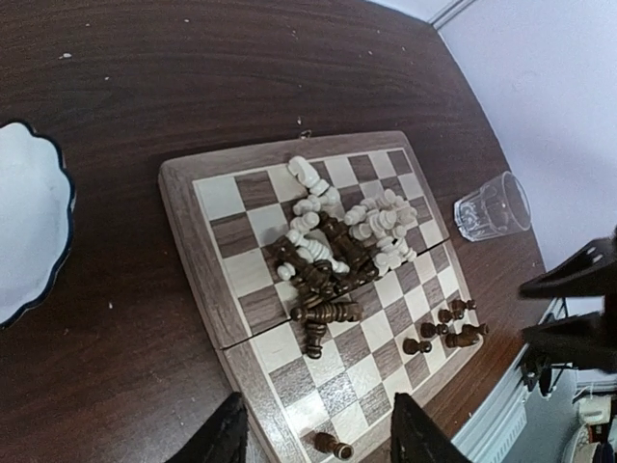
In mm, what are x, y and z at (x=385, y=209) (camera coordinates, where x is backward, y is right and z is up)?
(-298, 63, 29)

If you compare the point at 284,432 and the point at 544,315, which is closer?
the point at 284,432

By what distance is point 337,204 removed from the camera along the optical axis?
291mm

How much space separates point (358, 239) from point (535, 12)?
2.318ft

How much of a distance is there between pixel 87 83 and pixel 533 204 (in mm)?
812

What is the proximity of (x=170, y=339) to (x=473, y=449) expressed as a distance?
1.325ft

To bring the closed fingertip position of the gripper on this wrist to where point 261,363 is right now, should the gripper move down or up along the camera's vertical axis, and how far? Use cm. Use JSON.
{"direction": "down", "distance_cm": 3.4}

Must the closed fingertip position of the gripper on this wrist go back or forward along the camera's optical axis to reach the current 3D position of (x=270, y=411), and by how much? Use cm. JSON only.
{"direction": "forward", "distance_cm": 11.8}

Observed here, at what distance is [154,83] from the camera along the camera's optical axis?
0.826ft

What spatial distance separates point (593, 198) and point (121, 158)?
0.792 m

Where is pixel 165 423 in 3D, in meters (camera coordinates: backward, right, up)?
(-0.192, -0.110, -0.132)

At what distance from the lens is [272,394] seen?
21.6 centimetres

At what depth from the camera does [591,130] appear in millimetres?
480

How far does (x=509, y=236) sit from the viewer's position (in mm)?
522

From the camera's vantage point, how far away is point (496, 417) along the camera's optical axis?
38.4 cm

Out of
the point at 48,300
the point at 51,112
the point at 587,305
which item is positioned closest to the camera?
the point at 48,300

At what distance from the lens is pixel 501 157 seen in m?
0.601

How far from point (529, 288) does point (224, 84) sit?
0.324 meters

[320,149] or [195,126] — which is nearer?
[195,126]

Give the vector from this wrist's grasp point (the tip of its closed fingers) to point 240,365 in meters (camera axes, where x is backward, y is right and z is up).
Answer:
(-0.117, -0.055, -0.033)

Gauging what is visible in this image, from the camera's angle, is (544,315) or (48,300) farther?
(544,315)

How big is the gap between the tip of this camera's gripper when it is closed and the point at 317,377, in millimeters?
153

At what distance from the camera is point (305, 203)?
26.0 cm

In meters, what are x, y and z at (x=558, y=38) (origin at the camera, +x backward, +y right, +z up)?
(-0.469, 0.516, 0.434)

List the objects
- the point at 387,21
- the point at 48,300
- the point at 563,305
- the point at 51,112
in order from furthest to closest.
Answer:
the point at 563,305 → the point at 387,21 → the point at 51,112 → the point at 48,300

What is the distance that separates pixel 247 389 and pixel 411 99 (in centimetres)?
45.5

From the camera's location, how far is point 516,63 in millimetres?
568
